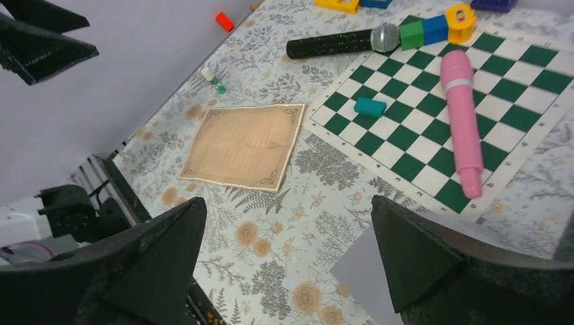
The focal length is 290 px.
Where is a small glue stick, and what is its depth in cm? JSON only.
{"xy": [210, 77], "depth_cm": 63.4}
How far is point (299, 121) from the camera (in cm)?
55.5
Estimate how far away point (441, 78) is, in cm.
45.6
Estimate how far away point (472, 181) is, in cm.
37.0
